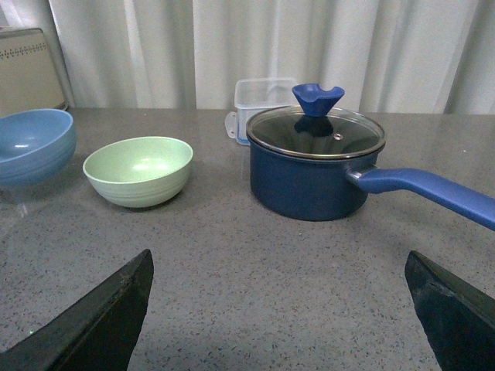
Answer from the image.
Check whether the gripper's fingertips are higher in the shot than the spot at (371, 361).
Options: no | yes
yes
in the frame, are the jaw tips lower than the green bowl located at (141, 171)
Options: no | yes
yes
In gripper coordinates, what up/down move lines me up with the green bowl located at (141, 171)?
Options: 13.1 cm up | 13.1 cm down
13.1 cm down
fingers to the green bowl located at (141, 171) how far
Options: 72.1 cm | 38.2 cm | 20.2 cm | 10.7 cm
38.2 cm
